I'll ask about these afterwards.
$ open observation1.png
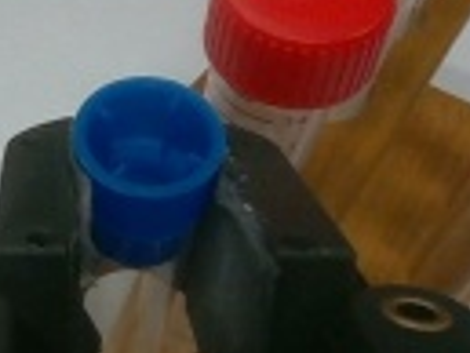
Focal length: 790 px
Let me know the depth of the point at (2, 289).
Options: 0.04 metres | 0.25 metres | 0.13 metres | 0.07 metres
0.07 metres
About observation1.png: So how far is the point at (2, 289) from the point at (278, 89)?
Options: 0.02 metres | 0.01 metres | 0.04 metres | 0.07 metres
0.04 metres
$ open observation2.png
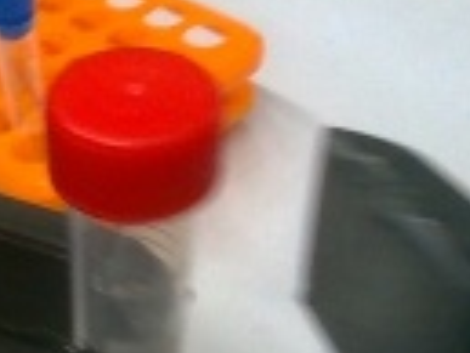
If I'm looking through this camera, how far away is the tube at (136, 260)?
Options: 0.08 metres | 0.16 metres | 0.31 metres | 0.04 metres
0.08 metres
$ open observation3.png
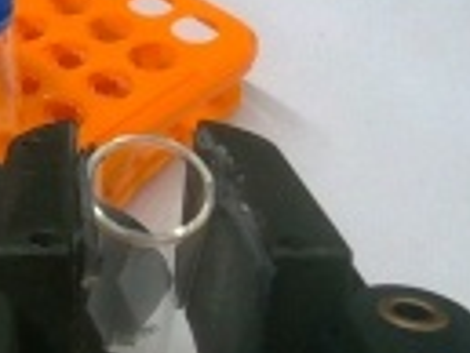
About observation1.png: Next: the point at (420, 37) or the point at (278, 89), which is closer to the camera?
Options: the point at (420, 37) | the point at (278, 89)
the point at (278, 89)
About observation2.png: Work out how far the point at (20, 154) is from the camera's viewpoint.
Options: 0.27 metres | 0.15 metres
0.27 metres
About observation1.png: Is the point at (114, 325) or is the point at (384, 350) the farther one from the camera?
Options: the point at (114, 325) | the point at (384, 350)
the point at (114, 325)
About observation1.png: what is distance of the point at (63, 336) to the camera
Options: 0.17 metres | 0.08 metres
0.08 metres
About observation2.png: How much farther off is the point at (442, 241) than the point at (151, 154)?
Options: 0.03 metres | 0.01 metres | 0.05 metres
0.03 metres
